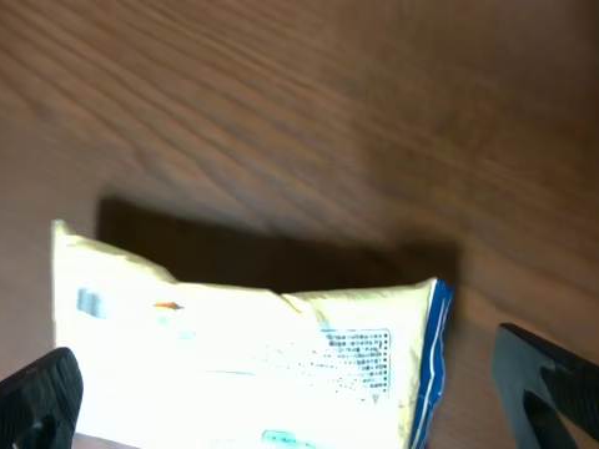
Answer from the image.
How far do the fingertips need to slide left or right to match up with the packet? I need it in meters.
left: 0.024 metres
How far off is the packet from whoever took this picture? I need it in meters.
0.200 metres
